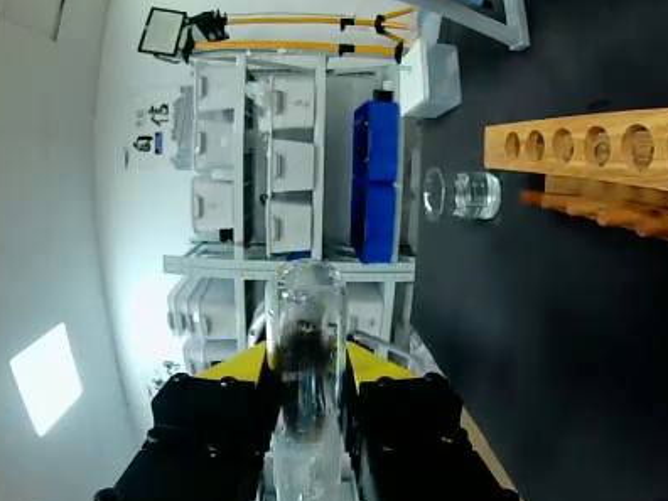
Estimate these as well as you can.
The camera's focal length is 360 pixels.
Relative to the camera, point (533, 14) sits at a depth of 26.7 cm.
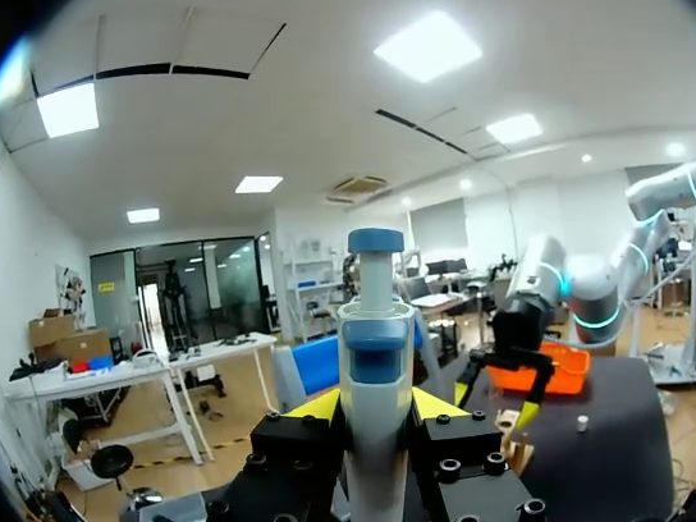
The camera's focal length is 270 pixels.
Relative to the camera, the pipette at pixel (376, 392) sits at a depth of 8.0 cm.
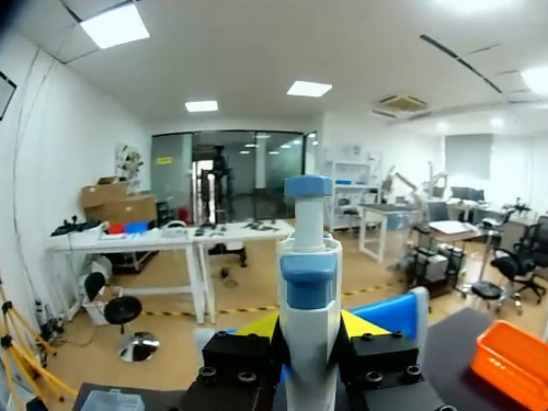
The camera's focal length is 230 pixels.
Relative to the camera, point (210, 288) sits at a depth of 214.3 cm.
